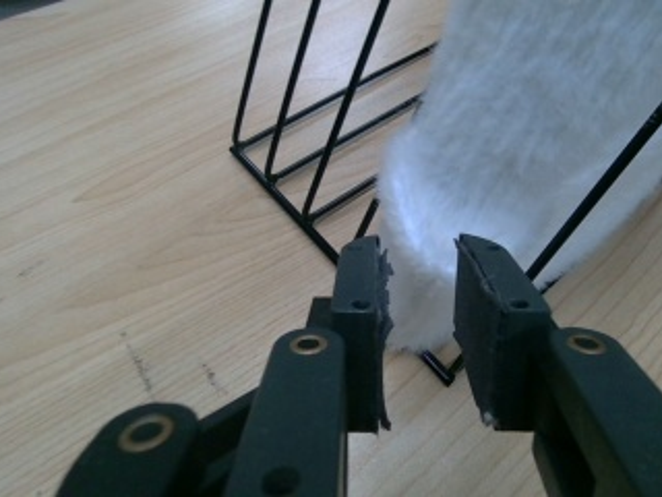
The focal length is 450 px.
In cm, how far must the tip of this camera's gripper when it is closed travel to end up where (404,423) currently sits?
7.8

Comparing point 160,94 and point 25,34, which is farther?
point 25,34

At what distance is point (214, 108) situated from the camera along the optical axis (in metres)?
0.26

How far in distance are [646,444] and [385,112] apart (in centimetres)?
23.0

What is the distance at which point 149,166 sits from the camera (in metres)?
0.24

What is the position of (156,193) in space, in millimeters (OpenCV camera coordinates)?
(-86, -27, 230)

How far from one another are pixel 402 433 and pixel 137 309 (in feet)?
0.39

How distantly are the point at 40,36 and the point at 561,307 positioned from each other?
352 mm

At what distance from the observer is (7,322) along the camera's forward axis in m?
0.20

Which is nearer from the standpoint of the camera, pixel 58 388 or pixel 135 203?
pixel 58 388

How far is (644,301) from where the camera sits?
0.605 feet

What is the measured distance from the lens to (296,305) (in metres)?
0.19

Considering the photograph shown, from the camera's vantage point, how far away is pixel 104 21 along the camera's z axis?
1.034ft

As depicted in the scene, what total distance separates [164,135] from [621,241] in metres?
0.24

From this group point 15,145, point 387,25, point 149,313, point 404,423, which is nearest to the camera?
point 404,423

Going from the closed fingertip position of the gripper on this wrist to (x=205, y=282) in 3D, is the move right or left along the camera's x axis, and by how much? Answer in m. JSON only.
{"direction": "left", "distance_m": 0.074}

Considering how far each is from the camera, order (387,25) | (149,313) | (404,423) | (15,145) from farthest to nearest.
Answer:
1. (387,25)
2. (15,145)
3. (149,313)
4. (404,423)

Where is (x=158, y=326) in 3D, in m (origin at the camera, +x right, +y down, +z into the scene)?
(-0.070, 0.032, 0.191)

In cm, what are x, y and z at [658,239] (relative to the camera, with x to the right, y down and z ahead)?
(15.8, -0.4, 20.1)

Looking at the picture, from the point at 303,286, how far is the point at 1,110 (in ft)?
0.68

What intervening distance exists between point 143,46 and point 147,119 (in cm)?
7.1

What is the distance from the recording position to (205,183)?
23.2cm

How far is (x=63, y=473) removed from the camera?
164 millimetres

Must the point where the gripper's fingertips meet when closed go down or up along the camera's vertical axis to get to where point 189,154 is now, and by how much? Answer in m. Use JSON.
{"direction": "up", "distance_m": 0.057}

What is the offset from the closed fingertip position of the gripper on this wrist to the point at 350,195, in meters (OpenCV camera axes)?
(-0.010, -0.033, 0.109)

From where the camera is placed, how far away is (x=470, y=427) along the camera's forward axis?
0.532 feet

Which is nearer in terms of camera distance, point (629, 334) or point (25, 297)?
point (629, 334)
